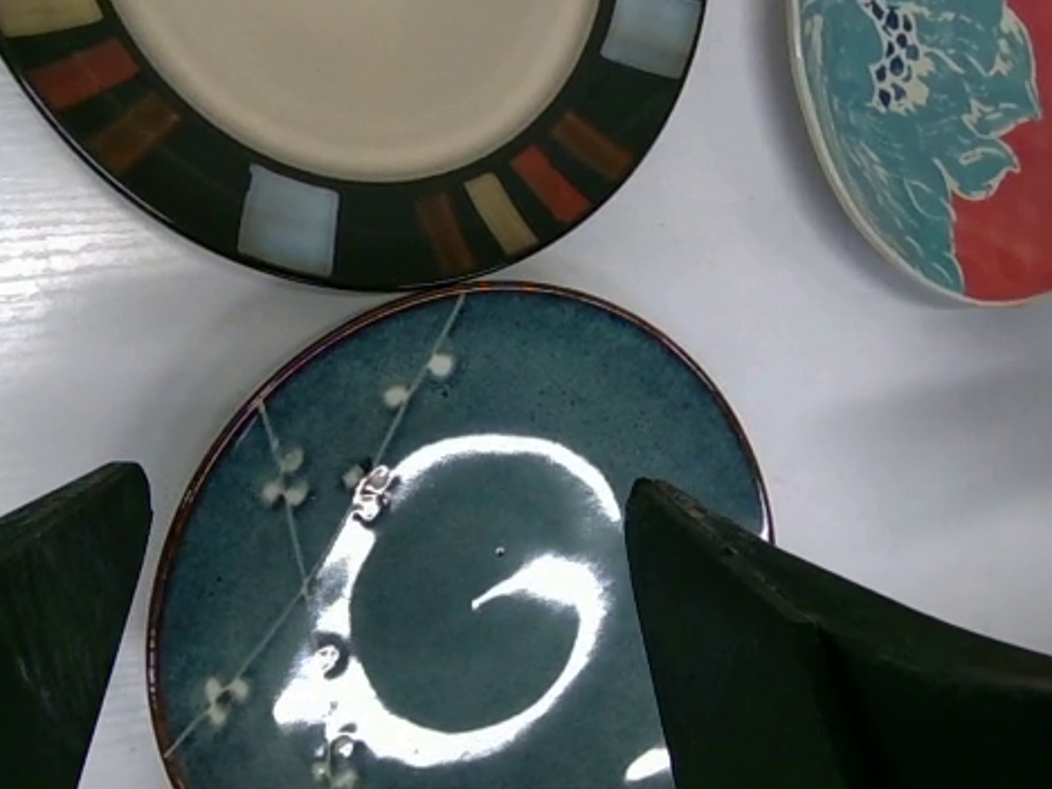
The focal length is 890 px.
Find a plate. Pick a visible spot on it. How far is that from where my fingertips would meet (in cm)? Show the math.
Where the fingertips would meet: at (382, 489), depth ≈ 14.9 cm
Plate: at (369, 66), depth ≈ 26.3 cm
Forward = object depth - fingertip depth = 26.3 - 14.9 = 11.4 cm
Right of the fingertips ≈ -0.8 cm
Down from the fingertips ≈ -11.3 cm
Distance = √(forward² + right² + down²) = √(11.4² + (-0.8)² + (-11.3)²) = 16.1 cm
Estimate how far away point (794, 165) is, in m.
0.328
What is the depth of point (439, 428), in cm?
27.8
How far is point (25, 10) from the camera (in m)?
0.218
